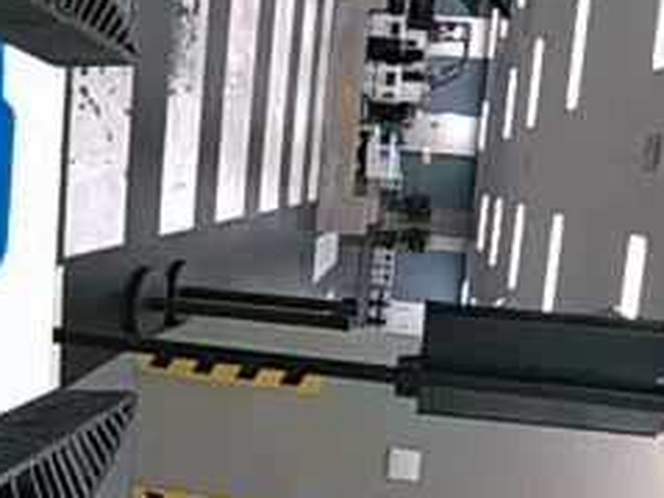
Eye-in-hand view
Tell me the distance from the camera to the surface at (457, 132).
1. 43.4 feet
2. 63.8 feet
1
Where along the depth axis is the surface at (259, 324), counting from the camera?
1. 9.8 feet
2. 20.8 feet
1
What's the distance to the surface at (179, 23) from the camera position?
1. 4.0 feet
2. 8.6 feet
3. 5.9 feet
2
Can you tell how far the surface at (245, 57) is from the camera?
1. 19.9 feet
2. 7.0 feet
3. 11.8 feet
3
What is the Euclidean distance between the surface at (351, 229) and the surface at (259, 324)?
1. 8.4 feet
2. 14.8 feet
2
